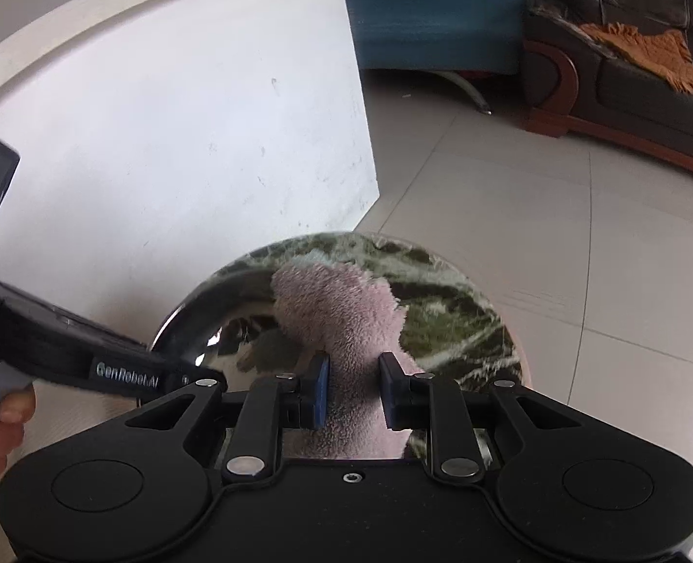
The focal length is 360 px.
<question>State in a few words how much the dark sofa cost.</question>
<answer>Can't tell from the photo.</answer>
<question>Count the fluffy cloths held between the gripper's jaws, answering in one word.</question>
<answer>One</answer>
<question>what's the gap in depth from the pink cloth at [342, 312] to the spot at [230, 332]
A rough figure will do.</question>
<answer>23 millimeters</answer>
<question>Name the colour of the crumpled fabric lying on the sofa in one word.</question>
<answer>Orange</answer>
